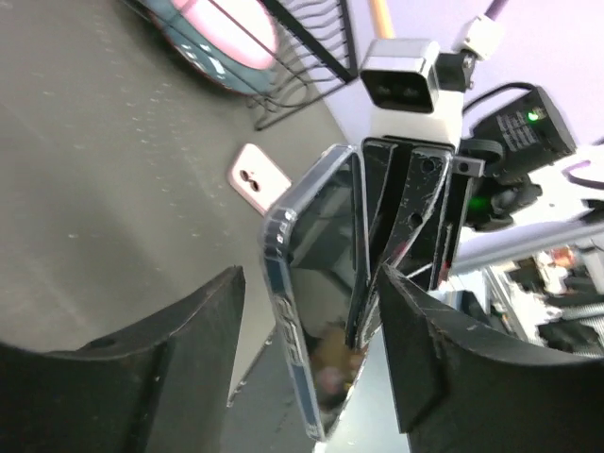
**Depth estimate for point <459, 431>, please. [cm] Leave out the unit.**
6.9

**How distant is point <438, 189> from point <553, 330>? [cm] Leave out the unit.**
461.5

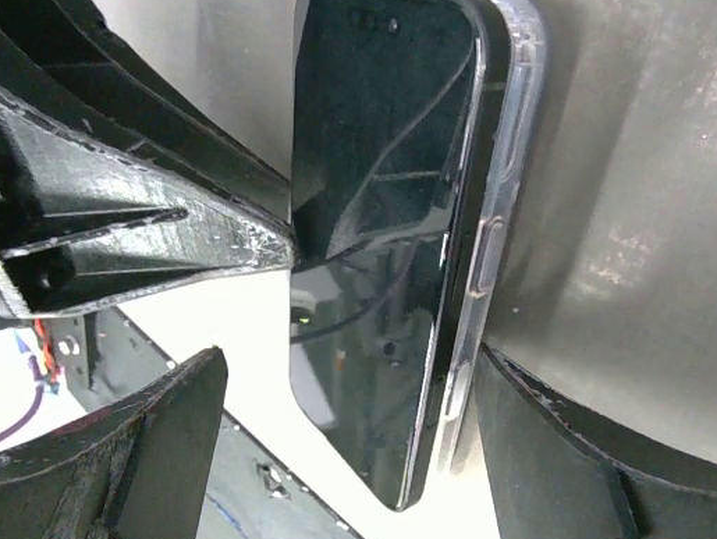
**Depth estimate for point <369, 176>, please. [cm] Leave out the unit.**
13.7

**How distant is point <300, 128> from point <571, 297>? [cm] Leave out the unit.**
8.6

